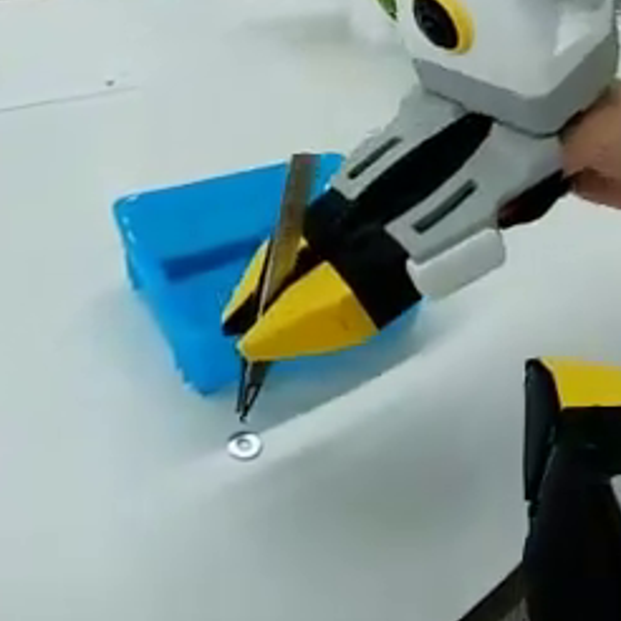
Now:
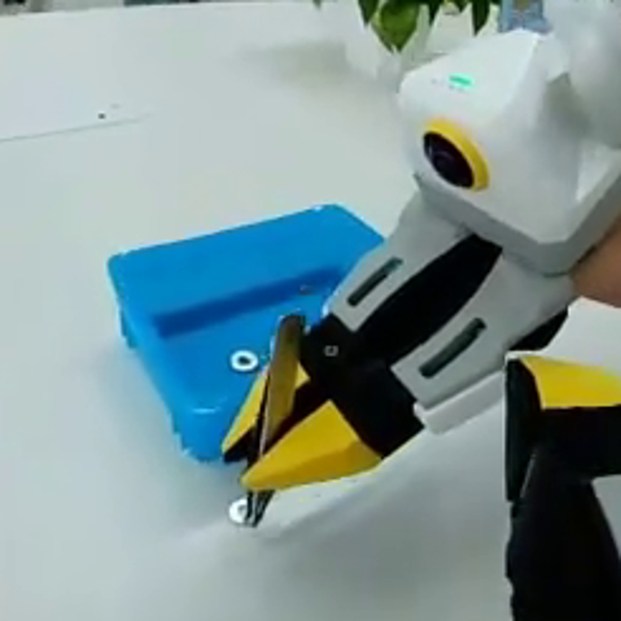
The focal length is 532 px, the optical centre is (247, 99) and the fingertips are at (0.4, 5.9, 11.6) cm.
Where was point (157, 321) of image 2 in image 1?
[164, 264]
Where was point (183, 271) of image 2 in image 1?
[189, 215]
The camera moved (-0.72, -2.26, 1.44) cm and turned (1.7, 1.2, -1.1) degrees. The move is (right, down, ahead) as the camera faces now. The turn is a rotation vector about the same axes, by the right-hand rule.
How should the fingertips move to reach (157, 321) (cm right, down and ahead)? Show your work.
Same point in image 1: (164, 264)
Lens distortion: too large to triangulate
Depth ≈ 30.1 cm
Right of the camera ≈ -5.5 cm
Down from the camera ≈ 13.5 cm
From the fingertips = (right, down, depth) − fingertips = (-5.5, 13.5, 30.1) − (0.4, 5.9, 11.6) = (-5.9, 7.6, 18.5) cm
Would closing now pinch that exact spot? no
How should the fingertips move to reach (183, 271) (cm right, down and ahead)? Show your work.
Same point in image 1: (189, 215)
Lens distortion: too large to triangulate
Depth ≈ 30.6 cm
Right of the camera ≈ -3.9 cm
Down from the camera ≈ 10.3 cm
From the fingertips = (right, down, depth) − fingertips = (-3.9, 10.3, 30.6) − (0.4, 5.9, 11.6) = (-4.3, 4.4, 19.0) cm
Would closing now pinch that exact spot? no
